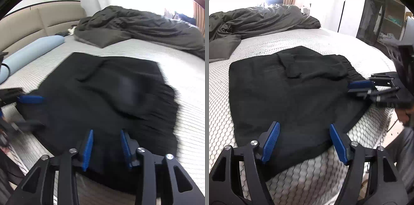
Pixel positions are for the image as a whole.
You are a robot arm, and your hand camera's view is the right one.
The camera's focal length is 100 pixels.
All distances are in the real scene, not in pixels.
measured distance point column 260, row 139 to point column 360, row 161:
9 cm
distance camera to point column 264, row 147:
7 cm
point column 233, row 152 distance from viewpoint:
6 cm
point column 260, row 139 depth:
8 cm
